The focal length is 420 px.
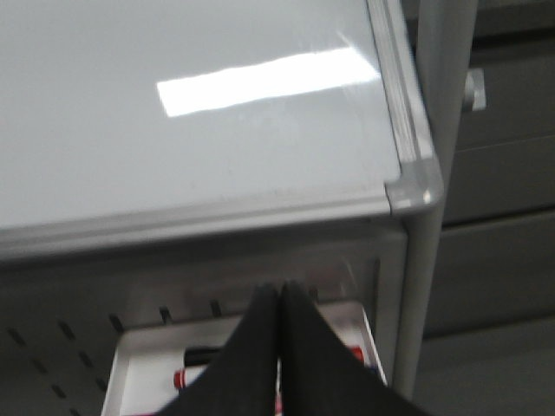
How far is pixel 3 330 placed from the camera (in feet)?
1.065

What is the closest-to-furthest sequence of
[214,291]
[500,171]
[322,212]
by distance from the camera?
[322,212] < [214,291] < [500,171]

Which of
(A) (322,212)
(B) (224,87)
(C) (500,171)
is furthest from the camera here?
(C) (500,171)

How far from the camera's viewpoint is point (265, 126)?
0.248 m

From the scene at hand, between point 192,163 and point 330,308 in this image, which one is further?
point 330,308

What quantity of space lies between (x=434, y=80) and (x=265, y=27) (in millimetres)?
105

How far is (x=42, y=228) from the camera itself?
9.19 inches

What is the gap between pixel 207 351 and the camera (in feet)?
1.118

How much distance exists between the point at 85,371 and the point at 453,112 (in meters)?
0.359

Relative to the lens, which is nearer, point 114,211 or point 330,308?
point 114,211

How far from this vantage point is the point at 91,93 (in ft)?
0.827

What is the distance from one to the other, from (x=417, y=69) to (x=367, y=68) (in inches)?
1.14

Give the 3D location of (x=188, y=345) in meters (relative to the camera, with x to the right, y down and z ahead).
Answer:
(-0.076, 0.121, 0.351)

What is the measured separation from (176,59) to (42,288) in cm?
18.0

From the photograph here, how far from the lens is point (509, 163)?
1.891 feet

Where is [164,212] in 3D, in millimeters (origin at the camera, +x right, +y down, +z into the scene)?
(-64, 8, 234)

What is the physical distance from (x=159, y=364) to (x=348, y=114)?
0.801 ft

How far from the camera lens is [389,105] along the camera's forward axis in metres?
0.248

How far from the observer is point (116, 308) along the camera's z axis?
1.067 ft

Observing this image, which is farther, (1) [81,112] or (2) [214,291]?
(2) [214,291]

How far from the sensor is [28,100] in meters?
0.250

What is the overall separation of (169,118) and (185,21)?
0.063m

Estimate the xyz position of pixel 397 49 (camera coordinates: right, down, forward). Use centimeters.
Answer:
(6.8, -8.8, 25.0)
